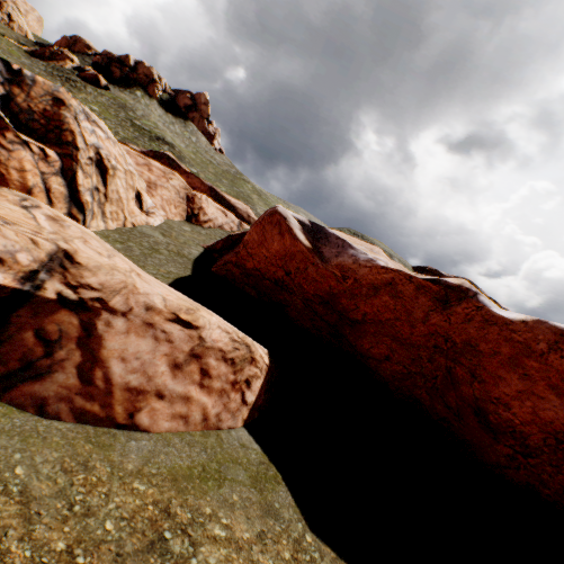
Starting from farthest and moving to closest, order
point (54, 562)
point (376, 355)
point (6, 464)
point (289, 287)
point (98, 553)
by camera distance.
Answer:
point (289, 287) > point (376, 355) > point (6, 464) > point (98, 553) > point (54, 562)

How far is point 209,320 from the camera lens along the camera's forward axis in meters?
12.5

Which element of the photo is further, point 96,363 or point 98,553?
point 96,363

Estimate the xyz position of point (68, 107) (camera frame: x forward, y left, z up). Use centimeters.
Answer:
(2028, 1121, 910)

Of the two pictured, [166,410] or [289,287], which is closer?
[166,410]

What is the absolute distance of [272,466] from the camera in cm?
1042

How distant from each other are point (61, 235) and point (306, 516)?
10748 mm

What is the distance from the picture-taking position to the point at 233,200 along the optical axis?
127 ft

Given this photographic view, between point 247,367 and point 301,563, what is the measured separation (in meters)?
5.96

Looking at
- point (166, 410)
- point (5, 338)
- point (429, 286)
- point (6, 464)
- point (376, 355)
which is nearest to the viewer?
point (6, 464)

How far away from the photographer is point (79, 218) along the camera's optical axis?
1930 centimetres

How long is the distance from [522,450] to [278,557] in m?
11.9

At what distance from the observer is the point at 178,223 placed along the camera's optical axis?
29.2m

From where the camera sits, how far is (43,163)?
59.3ft

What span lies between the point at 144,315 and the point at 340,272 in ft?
33.2

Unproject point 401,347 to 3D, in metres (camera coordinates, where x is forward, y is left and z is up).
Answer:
(17.40, -5.94, -3.26)

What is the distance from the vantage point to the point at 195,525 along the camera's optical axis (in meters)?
7.82

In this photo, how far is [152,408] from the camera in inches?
393

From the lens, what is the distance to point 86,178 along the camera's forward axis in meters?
19.9

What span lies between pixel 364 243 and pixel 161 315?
13439 millimetres

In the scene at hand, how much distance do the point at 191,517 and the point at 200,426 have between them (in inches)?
113

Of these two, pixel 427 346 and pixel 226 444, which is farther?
pixel 427 346

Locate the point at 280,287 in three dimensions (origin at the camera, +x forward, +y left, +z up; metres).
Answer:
(20.95, 0.03, -0.38)
